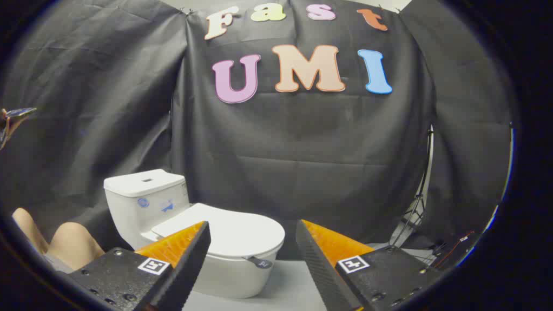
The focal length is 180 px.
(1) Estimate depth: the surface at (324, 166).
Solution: 0.602 m
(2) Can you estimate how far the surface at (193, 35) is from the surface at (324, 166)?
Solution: 0.936 m
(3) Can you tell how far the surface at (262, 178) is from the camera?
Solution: 0.638 m
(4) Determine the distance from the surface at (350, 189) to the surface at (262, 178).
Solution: 0.324 m
